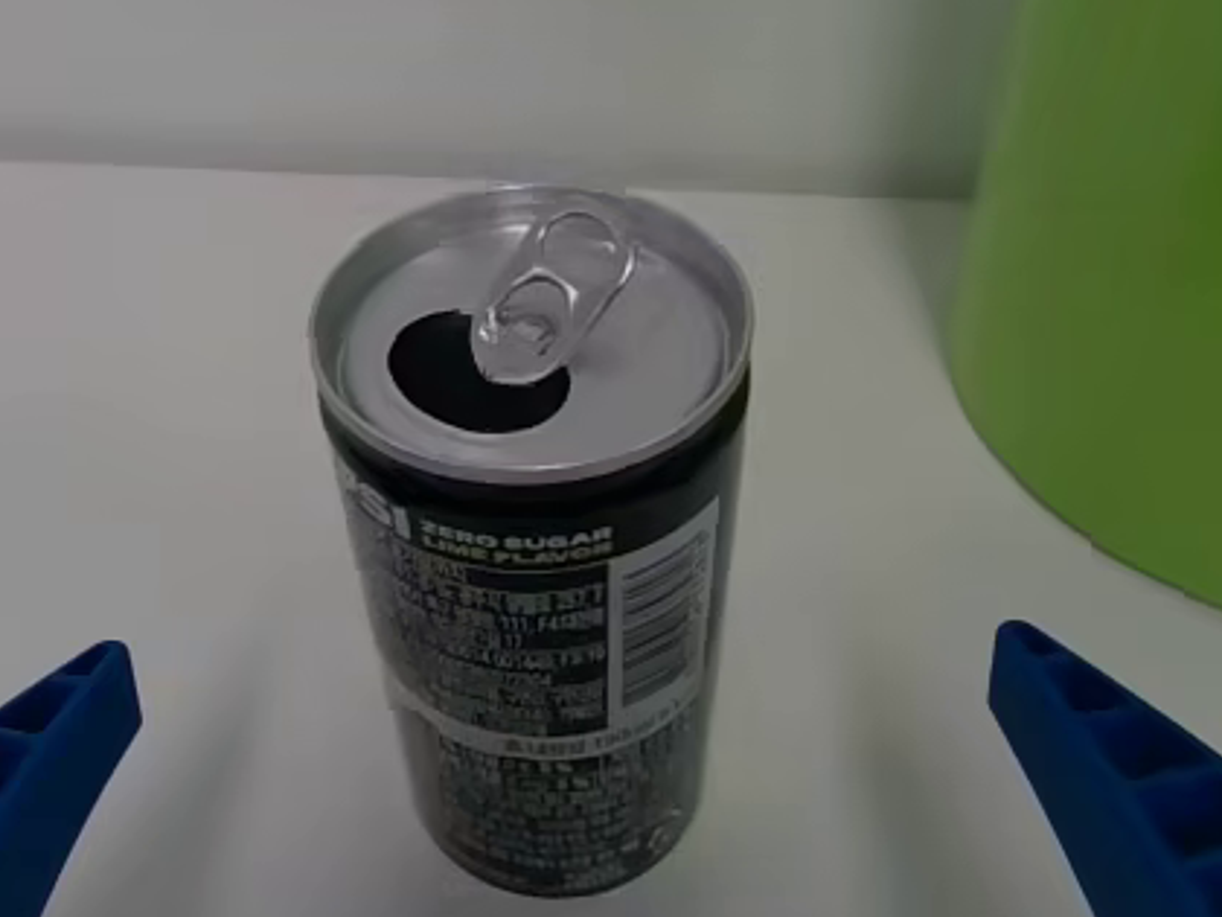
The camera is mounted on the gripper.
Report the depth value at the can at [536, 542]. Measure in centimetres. Looks like 12.2 cm.
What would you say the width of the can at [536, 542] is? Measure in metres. Approximately 0.047 m.
